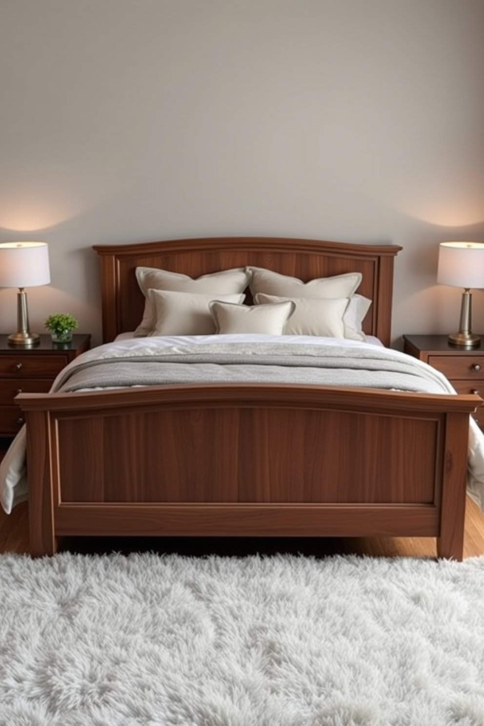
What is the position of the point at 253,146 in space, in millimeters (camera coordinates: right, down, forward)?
(63, -1143, 4547)

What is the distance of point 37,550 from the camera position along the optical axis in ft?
9.96

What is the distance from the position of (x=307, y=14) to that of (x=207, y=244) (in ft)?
4.19

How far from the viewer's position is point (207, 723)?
2.15 m

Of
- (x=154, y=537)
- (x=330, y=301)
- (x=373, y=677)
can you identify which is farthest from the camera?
(x=330, y=301)

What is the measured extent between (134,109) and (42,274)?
3.27 ft

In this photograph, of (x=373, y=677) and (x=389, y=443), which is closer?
(x=373, y=677)

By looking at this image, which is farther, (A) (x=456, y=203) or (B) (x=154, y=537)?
(A) (x=456, y=203)

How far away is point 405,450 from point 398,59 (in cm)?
241

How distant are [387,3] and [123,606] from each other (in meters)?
3.30

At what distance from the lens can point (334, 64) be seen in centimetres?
447

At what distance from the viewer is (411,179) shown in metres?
4.59

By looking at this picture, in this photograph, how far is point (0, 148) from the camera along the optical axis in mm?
4547

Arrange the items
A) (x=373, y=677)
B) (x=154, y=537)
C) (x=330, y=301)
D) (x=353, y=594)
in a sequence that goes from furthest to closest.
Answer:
1. (x=330, y=301)
2. (x=154, y=537)
3. (x=353, y=594)
4. (x=373, y=677)

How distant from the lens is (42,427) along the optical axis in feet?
9.64

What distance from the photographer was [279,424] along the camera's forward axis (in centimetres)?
295

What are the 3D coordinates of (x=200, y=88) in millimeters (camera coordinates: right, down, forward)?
(-217, -1429, 4492)

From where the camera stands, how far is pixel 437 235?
4.65 m

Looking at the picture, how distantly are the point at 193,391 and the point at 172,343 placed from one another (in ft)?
3.14

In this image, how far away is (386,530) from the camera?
300 centimetres

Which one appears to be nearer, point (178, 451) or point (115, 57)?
point (178, 451)

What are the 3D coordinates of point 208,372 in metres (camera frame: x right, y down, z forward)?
(-0.12, 0.03, 3.22)

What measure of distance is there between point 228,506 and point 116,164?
2.30m
